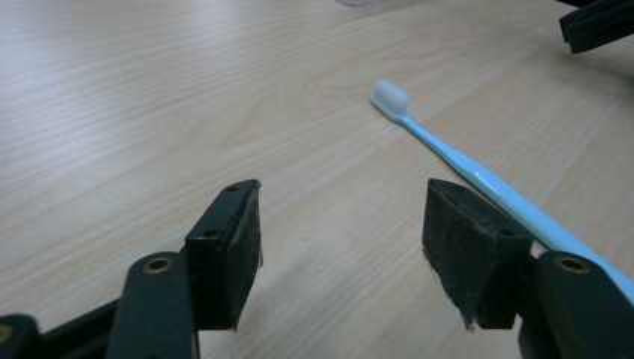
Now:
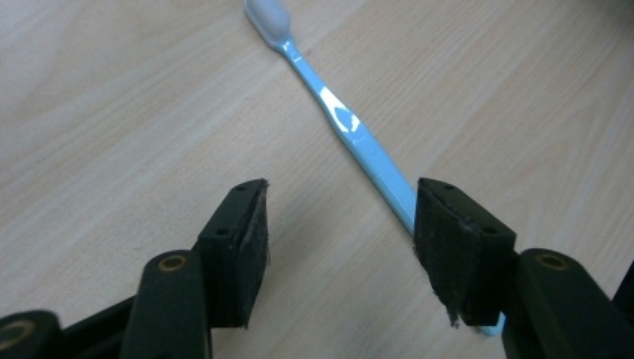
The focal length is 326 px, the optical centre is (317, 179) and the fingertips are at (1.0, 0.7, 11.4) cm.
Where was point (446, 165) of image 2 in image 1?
[560, 201]
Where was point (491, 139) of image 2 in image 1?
[594, 189]
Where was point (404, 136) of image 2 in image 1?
[514, 179]
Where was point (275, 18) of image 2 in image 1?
[401, 98]
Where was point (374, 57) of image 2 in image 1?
[470, 130]
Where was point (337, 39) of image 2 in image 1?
[441, 119]
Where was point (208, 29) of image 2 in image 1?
[346, 109]
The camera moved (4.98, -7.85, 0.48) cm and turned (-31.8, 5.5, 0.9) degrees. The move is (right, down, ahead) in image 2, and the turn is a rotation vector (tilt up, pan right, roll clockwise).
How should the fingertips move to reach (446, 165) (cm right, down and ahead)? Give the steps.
In image 1: (560, 201)
Lens distortion: small
Without the rotation = (560, 201) rotated by (31.8, -5.5, -0.9) degrees = (540, 7)
Disparity in y = 7 - 165 = -158 px
Pixels from centre = 7 - 179 = -172 px
Depth = (focal length * move down - pixels from centre * move ahead) / disparity = (326 * (-7.85) - (-172) * 0.48) / (-158) = (-2559.1 - (-82.56)) / (-158) = -2476.54 / (-158) = 15.7 cm
Right of the camera = (x - centre x) * depth / focal length = (446 - 317) * 15.7 / 326 = 6.2 cm
Down from the camera = (y - centre y) * depth / focal length = (165 - 179) * 15.7 / 326 = -0.7 cm
Offset = (right, down, depth) - fingertips = (6.2, -0.7, 15.7) - (1.0, 0.7, 11.4) = (5.2, -1.4, 4.3) cm
Between the fingers? no
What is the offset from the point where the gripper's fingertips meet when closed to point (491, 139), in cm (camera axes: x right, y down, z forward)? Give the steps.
In image 1: (594, 189)
Lens distortion: small
Without the rotation = (594, 189) rotated by (31.8, -5.5, -0.9) degrees = (578, -7)
Disparity in y = -7 - 139 = -146 px
Pixels from centre = -7 - 179 = -186 px
Depth = (focal length * move down - pixels from centre * move ahead) / disparity = (326 * (-7.85) - (-186) * 0.48) / (-146) = (-2559.1 - (-89.28)) / (-146) = -2469.82 / (-146) = 16.9 cm
Right of the camera = (x - centre x) * depth / focal length = (491 - 317) * 16.9 / 326 = 9.0 cm
Down from the camera = (y - centre y) * depth / focal length = (139 - 179) * 16.9 / 326 = -2.1 cm
Offset = (right, down, depth) - fingertips = (9.0, -2.1, 16.9) - (1.0, 0.7, 11.4) = (8.0, -2.8, 5.5) cm
Between the fingers? no
